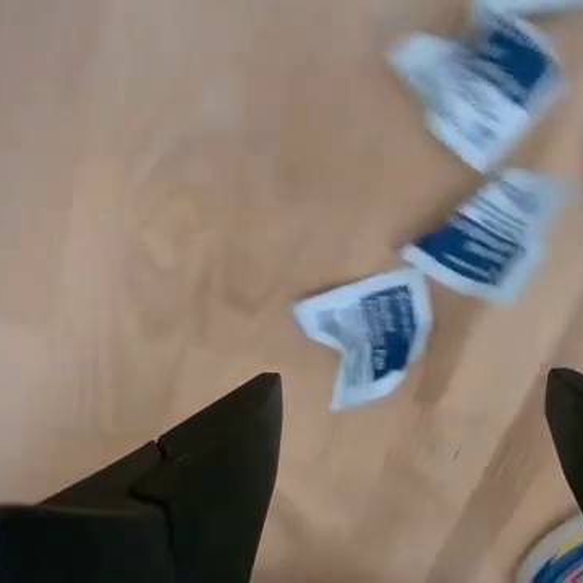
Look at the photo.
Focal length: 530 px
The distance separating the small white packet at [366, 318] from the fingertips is 0.087 m.
